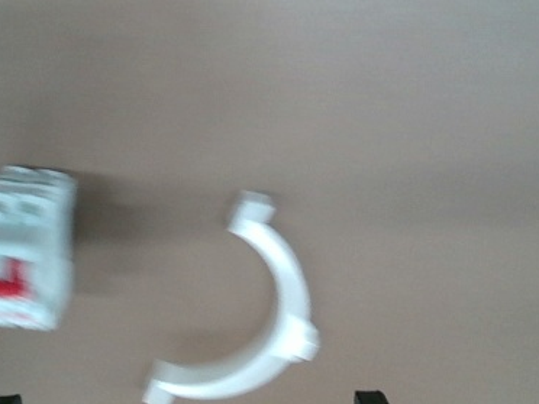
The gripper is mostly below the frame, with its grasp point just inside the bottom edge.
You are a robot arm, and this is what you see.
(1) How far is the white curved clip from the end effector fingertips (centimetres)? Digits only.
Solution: 19.0
